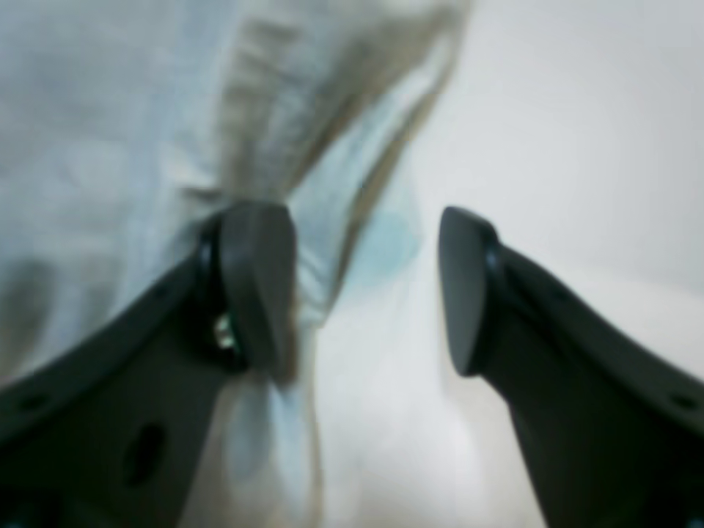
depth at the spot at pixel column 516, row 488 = 143 millimeters
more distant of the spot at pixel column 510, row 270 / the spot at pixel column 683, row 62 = The spot at pixel column 683, row 62
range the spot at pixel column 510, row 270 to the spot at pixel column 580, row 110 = 80 millimeters
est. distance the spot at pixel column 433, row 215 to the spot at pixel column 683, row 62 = 100 millimeters
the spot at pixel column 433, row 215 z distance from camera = 125 millimeters
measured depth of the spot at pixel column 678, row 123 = 133 millimeters
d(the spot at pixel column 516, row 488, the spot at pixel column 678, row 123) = 140 millimeters
